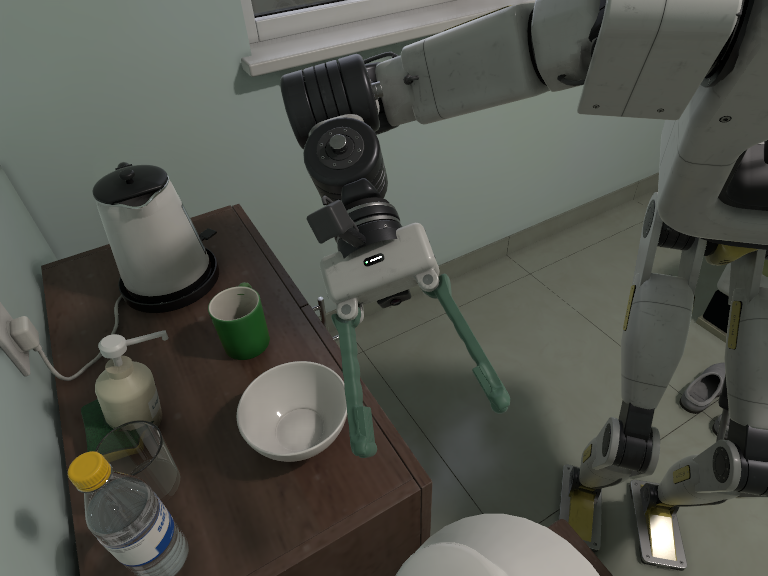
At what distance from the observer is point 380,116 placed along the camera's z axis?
2.480 feet

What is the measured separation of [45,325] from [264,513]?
597 mm

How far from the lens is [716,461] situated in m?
1.006

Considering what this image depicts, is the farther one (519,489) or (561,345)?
(561,345)

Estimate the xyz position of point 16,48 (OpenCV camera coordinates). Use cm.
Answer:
(-72.9, -47.5, 102.5)

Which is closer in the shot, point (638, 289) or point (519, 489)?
point (638, 289)

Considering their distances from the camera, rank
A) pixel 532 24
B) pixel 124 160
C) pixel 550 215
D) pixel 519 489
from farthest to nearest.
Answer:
1. pixel 550 215
2. pixel 519 489
3. pixel 124 160
4. pixel 532 24

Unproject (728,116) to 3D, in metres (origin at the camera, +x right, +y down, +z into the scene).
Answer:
(0.392, -0.195, 0.589)

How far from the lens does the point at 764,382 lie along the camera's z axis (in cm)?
92.4

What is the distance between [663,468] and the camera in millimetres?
1514

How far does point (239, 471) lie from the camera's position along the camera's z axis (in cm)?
69.8

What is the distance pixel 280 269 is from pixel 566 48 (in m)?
0.640

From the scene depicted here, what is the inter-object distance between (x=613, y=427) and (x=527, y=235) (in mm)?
1368

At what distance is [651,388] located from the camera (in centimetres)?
97.5

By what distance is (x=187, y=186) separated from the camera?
1.366 metres

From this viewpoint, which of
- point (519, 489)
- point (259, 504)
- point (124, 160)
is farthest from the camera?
point (519, 489)

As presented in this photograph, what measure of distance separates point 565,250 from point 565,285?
0.235 metres

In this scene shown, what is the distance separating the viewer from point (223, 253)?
105.6 cm

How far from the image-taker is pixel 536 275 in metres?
2.165

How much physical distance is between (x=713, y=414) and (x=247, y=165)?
1616 millimetres

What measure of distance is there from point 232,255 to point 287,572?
0.627 metres

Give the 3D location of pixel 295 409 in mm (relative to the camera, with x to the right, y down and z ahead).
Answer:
(-130, 178, 756)

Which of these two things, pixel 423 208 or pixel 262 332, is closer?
pixel 262 332
